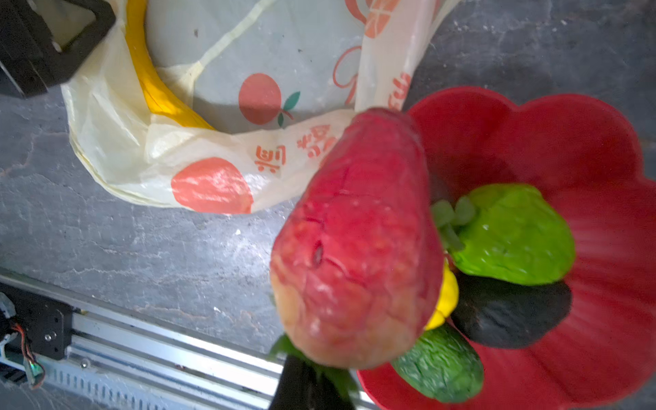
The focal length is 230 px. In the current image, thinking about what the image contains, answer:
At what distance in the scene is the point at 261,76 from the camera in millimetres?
220

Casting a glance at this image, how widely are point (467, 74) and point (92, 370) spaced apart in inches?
21.06

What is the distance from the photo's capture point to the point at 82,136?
0.572ft

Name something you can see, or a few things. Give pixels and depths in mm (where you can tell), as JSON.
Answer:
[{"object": "red strawberry", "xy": [355, 241]}, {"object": "banana", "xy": [152, 82], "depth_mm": 209}, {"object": "smoother green fruit", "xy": [514, 233], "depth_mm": 143}, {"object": "dark avocado", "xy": [510, 313], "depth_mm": 165}]

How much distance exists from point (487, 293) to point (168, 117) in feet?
0.966

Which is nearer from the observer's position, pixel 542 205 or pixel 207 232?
pixel 542 205

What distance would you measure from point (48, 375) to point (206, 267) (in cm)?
29.5

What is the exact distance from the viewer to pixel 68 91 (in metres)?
0.175

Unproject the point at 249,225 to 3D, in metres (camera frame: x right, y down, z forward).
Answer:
(-0.068, 0.020, 0.244)

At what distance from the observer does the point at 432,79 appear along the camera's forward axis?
20.1 cm

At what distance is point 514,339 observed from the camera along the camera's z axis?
0.167m

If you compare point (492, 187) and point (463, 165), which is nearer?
point (492, 187)

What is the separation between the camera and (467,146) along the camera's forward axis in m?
0.185

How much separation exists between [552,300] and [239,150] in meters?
0.248

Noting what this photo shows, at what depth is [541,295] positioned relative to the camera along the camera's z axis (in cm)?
16.6

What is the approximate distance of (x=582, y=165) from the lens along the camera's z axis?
0.541 ft

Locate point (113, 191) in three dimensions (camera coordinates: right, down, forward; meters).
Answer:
(-0.153, -0.010, 0.176)

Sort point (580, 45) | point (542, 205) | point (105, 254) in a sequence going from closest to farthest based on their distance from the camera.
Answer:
1. point (542, 205)
2. point (580, 45)
3. point (105, 254)
